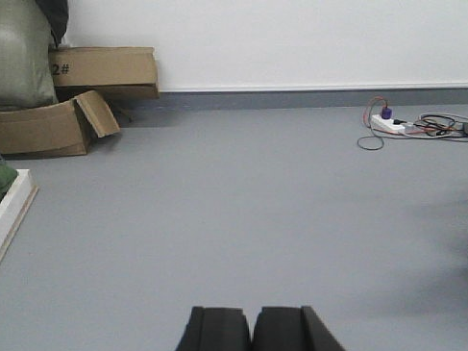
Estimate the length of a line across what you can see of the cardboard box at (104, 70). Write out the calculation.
Real size ~ 25.3 cm
Edges: (104, 47), (104, 96)
Size in the image = 96 - 47 = 49 px
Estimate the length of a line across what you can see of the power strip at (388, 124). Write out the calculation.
Real size ~ 17.9 cm
Edges: (371, 120), (404, 129)
Size in the image = sqrt((404 - 371)**2 + (129 - 120)**2) = 34 px
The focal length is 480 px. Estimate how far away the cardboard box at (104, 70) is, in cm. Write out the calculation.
Distance = focal length * real size / size in the image = 480 * 25.3 / 49 = 247.8 cm
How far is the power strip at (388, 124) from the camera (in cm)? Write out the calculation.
Distance = focal length * real size / size in the image = 480 * 17.9 / 34 = 252.7 cm
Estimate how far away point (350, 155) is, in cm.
230.2
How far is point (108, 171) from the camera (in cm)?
212.3
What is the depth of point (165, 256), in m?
1.61
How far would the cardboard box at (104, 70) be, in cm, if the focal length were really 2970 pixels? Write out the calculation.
Distance = focal length * real size / size in the image = 2970 * 25.3 / 49 = 1533.5 cm
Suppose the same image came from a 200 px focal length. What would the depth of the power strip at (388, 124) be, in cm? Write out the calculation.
Distance = focal length * real size / size in the image = 200 * 17.9 / 34 = 105.3 cm
